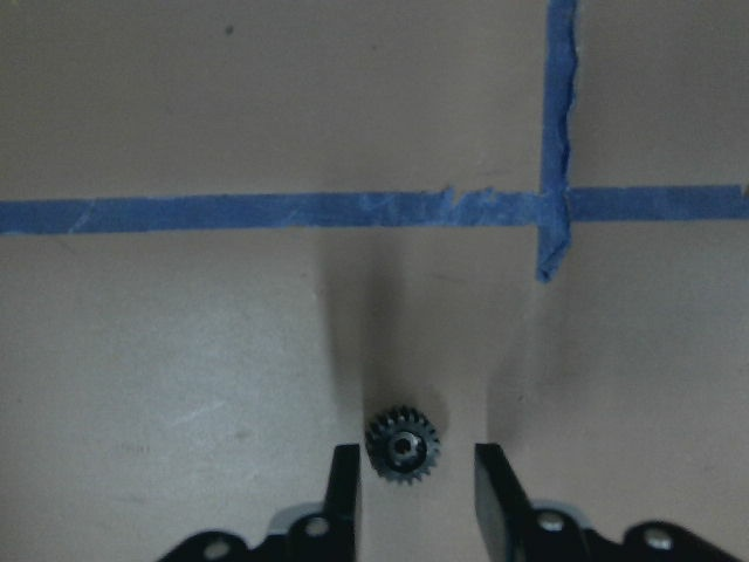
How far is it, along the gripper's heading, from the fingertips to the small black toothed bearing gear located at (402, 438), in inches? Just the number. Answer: 0.3
